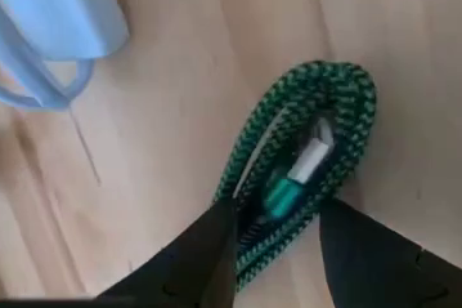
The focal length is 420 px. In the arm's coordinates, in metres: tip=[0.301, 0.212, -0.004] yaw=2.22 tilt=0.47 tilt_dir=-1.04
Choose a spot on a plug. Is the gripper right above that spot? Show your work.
Plug: pixel (312, 160)
Going straight down, the gripper lands at: (282, 219)
Error right in the picture ≈ 0.008 m
Error up in the picture ≈ 0.018 m
Picture right, in the arm's axes = (cos(yaw), sin(yaw)) = (cos(2.22), sin(2.22)) = (-0.605, 0.797)
Picture up, in the arm's axes = (-sin(yaw), cos(yaw)) = (-0.797, -0.605)
Move = error right × picture right + error up × picture up = 0.008 × (-0.605, 0.797) + 0.018 × (-0.797, -0.605) = (-0.019, -0.005) m
New position = tip + move = (0.301, 0.212) + (-0.019, -0.005) = (0.282, 0.207) m
Length of the move = √((-0.019)² + (-0.005)²) = 0.01965 m
Lined up (within 0.02 m)? 0.01965 < 0.02, so yes
